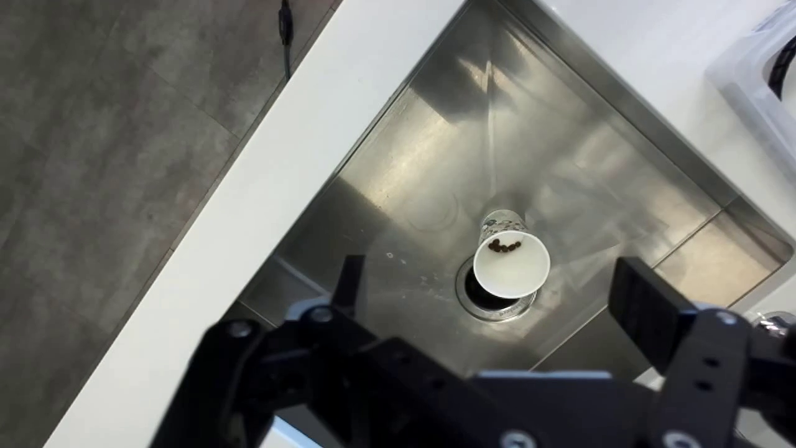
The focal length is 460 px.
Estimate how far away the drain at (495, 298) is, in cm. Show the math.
Actual size ≈ 11.4 cm
Edges: (456, 277), (521, 312)
Size in pixels = √((521 - 456)² + (312 - 277)²) = 74 px
Depth = focal length × actual size / size in pixels = 460 × 11.4 / 74 = 70.9 cm
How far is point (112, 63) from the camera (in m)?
1.489
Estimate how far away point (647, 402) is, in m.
0.087
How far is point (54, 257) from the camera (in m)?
1.777
